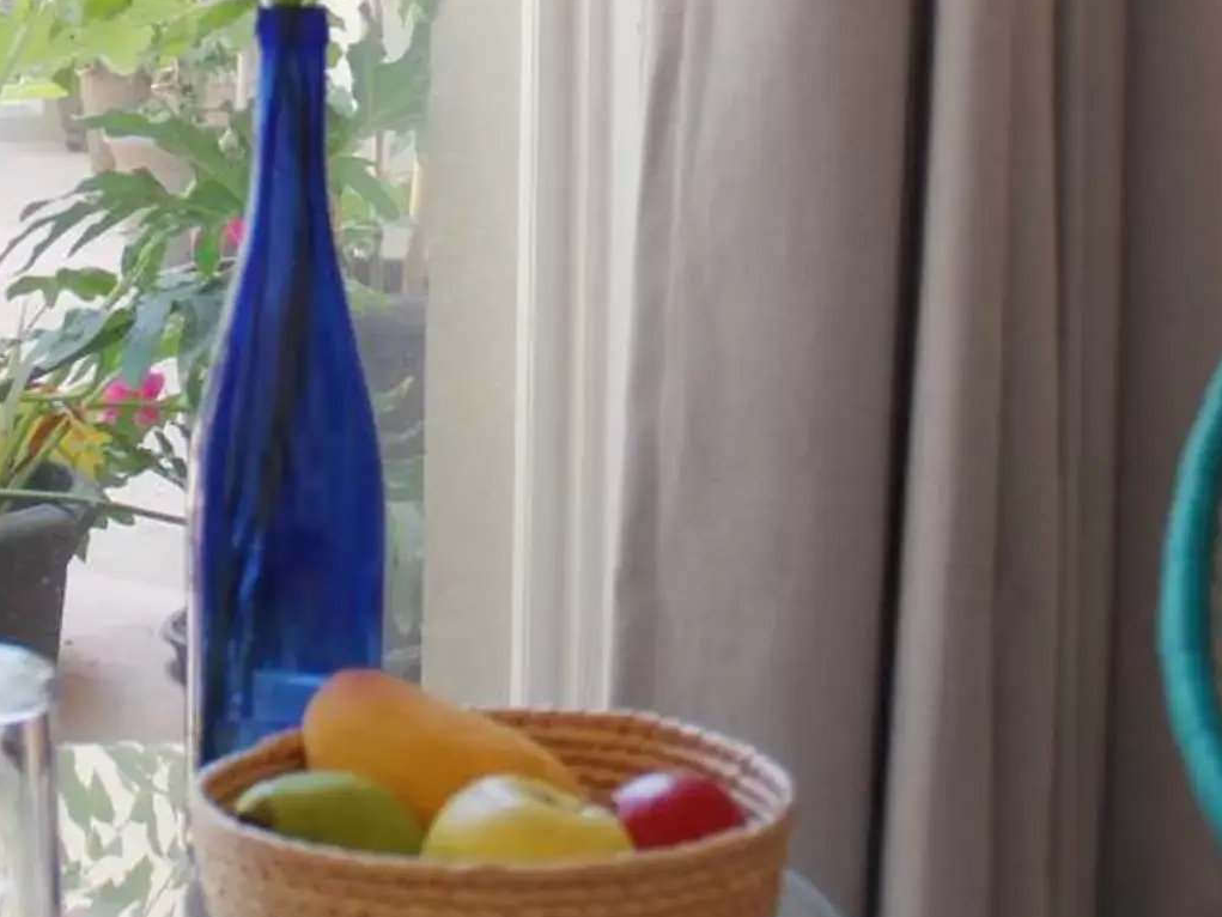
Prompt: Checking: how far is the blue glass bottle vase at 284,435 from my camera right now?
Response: 189 cm

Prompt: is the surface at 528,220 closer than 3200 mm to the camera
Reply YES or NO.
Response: YES

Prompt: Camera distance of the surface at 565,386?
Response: 232 cm

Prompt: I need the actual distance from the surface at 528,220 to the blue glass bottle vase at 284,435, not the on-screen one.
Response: 45 cm

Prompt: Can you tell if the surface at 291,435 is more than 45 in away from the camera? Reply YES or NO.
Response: YES

